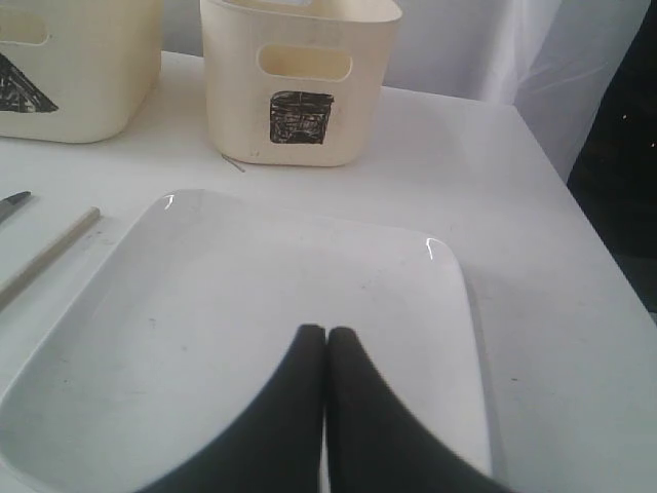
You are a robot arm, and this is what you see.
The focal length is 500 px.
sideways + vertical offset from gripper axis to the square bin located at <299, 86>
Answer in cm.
left by 2 cm; up by 3 cm
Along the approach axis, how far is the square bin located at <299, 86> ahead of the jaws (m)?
about 0.35 m
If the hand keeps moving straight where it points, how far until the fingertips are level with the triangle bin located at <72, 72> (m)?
about 0.35 m
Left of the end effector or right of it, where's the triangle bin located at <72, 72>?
left
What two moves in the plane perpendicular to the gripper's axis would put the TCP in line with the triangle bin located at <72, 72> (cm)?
left by 21 cm; up by 4 cm
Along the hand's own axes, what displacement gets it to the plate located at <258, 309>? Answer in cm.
left by 4 cm; down by 10 cm; forward by 20 cm
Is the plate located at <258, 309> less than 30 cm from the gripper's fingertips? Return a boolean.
true
